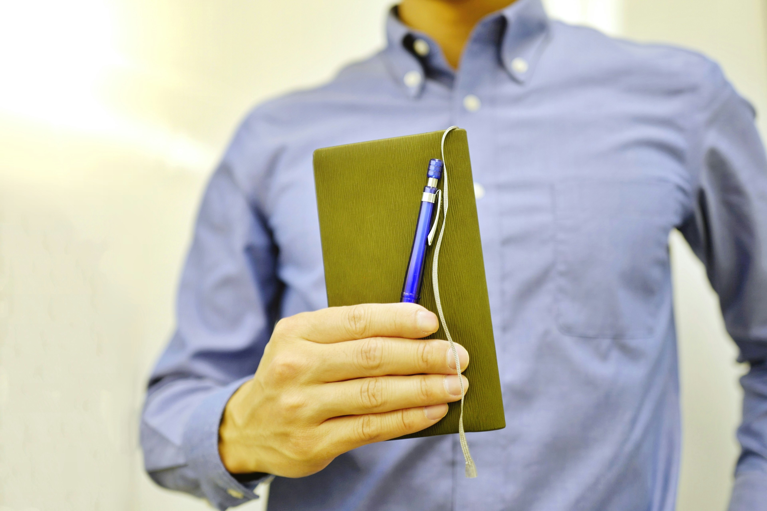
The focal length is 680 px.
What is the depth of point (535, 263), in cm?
54.1
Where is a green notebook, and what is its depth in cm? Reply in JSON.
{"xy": [386, 242], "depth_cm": 40.5}
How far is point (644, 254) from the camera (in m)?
0.55
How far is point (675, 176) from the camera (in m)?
0.56
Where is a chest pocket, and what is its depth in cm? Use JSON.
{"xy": [611, 256], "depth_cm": 54.0}
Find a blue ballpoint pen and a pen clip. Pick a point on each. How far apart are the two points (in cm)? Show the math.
Blue ballpoint pen: pixel (422, 233), depth ≈ 39.0 cm
Pen clip: pixel (436, 217), depth ≈ 39.0 cm
Offset in the image plane ≈ 1.2 cm
Depth offset = 39.0 - 39.0 = 0.0 cm
Straight-line distance = sqrt(offset in the image plane^2 + depth offset^2) = sqrt(1.2^2 + 0.0^2) = 1.2 cm
